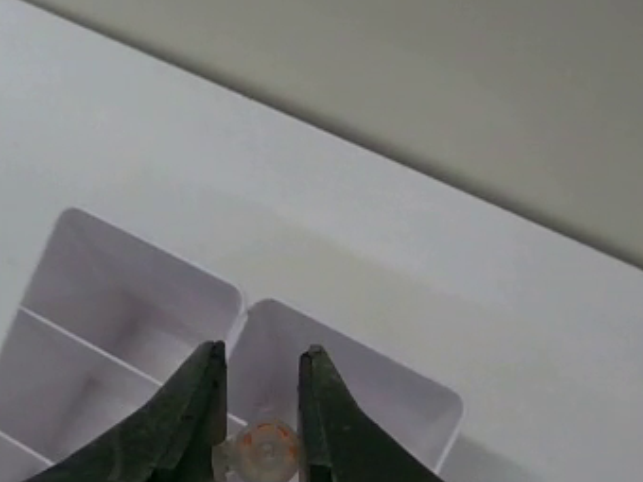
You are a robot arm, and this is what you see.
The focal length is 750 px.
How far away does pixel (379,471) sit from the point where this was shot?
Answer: 8.4 cm.
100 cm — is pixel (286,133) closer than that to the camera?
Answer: Yes.
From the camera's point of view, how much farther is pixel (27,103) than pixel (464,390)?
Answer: 8.4 cm.
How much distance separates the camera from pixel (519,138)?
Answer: 41.9 cm.
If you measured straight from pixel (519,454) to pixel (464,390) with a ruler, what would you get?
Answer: 4.6 cm.
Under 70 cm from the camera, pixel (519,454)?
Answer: Yes.
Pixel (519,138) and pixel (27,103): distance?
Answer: 33.0 cm.
